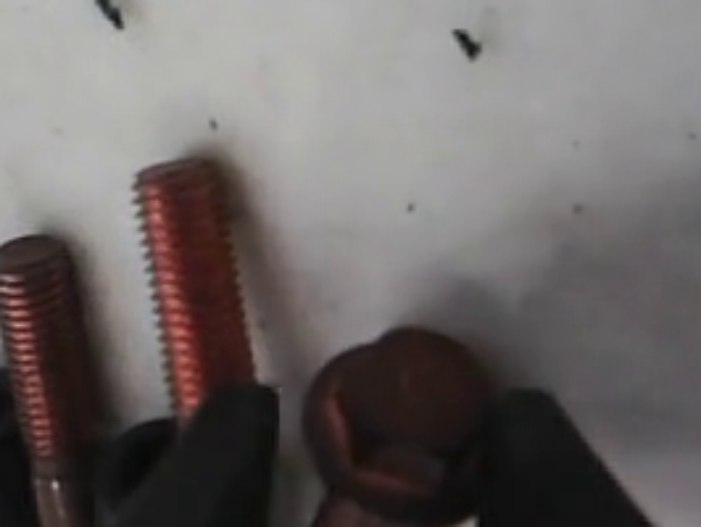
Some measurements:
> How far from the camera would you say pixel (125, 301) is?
about 15.9 centimeters
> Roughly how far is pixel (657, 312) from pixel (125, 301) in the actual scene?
about 6.9 centimeters
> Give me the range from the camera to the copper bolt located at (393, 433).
about 12.5 centimeters
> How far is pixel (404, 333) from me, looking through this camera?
about 13.0 centimeters
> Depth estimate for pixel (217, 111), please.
about 13.4 centimeters
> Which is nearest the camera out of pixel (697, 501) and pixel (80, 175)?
pixel (697, 501)
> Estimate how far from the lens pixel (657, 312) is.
about 11.6 centimeters
